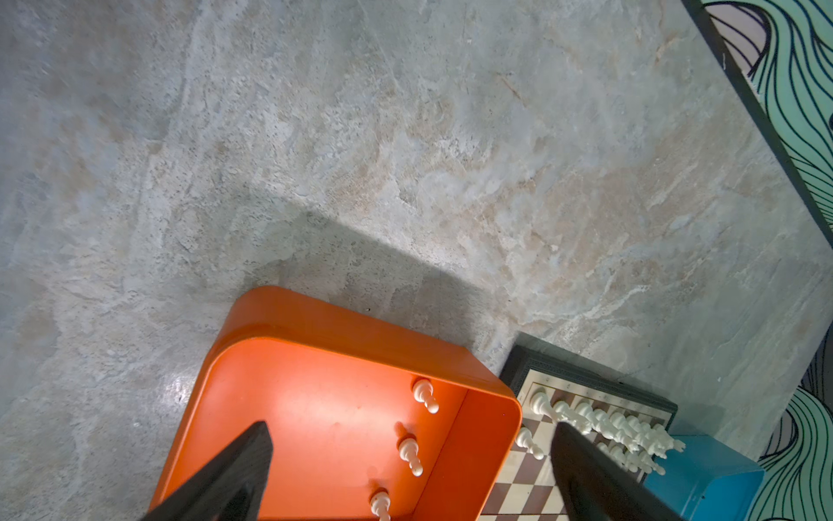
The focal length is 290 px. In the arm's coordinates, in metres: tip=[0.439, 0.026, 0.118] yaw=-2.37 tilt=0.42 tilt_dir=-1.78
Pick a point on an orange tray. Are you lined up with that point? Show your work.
Orange tray: at (308, 366)
Where the gripper would land: (355, 324)
Gap right in the image: about -0.028 m
Gap up in the image: about -0.029 m
Image right, in the arm's axes = (cos(yaw), sin(yaw)) = (cos(-2.37), sin(-2.37)) = (-0.717, -0.697)
Image up, in the arm's axes = (-sin(yaw), cos(yaw)) = (0.697, -0.717)
Move = gap right * image right + gap up * image up = -0.028 * (-0.717, -0.697) + (-0.029) * (0.697, -0.717) = (0.000, 0.040) m
Goal = tip + move = (0.439, 0.026) + (0.000, 0.040) = (0.439, 0.066) m
Distance to move = sqrt(0.000^2 + 0.040^2) = 0.040 m
Lined up (within 0.02 m)? 0.040 >= 0.02, so no
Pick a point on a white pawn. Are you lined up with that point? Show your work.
White pawn: at (525, 443)
Where the gripper would land: (355, 324)
Gap right in the image: about 0.140 m
Gap up in the image: about -0.125 m
Image right, in the arm's axes = (cos(yaw), sin(yaw)) = (cos(-2.37), sin(-2.37)) = (-0.717, -0.697)
Image up, in the arm's axes = (-sin(yaw), cos(yaw)) = (0.697, -0.717)
Move = gap right * image right + gap up * image up = 0.140 * (-0.717, -0.697) + (-0.125) * (0.697, -0.717) = (-0.188, -0.008) m
Goal = tip + move = (0.439, 0.026) + (-0.188, -0.008) = (0.251, 0.018) m
Distance to move = sqrt((-0.188)^2 + (-0.008)^2) = 0.188 m
Lined up (within 0.02 m)? 0.188 >= 0.02, so no
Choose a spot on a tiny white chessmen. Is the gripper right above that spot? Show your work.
Tiny white chessmen: at (409, 447)
Where the gripper would land: (355, 324)
Gap right in the image: about 0.039 m
Gap up in the image: about -0.106 m
Image right, in the arm's axes = (cos(yaw), sin(yaw)) = (cos(-2.37), sin(-2.37)) = (-0.717, -0.697)
Image up, in the arm's axes = (-sin(yaw), cos(yaw)) = (0.697, -0.717)
Move = gap right * image right + gap up * image up = 0.039 * (-0.717, -0.697) + (-0.106) * (0.697, -0.717) = (-0.102, 0.049) m
Goal = tip + move = (0.439, 0.026) + (-0.102, 0.049) = (0.337, 0.075) m
Distance to move = sqrt((-0.102)^2 + 0.049^2) = 0.113 m
Lined up (within 0.02 m)? 0.113 >= 0.02, so no
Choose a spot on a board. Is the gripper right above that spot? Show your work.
Board: at (525, 496)
Where the gripper would land: (355, 324)
Gap right in the image: about 0.158 m
Gap up in the image: about -0.197 m
Image right, in the arm's axes = (cos(yaw), sin(yaw)) = (cos(-2.37), sin(-2.37)) = (-0.717, -0.697)
Image up, in the arm's axes = (-sin(yaw), cos(yaw)) = (0.697, -0.717)
Move = gap right * image right + gap up * image up = 0.158 * (-0.717, -0.697) + (-0.197) * (0.697, -0.717) = (-0.251, 0.031) m
Goal = tip + move = (0.439, 0.026) + (-0.251, 0.031) = (0.188, 0.057) m
Distance to move = sqrt((-0.251)^2 + 0.031^2) = 0.253 m
Lined up (within 0.02 m)? 0.253 >= 0.02, so no
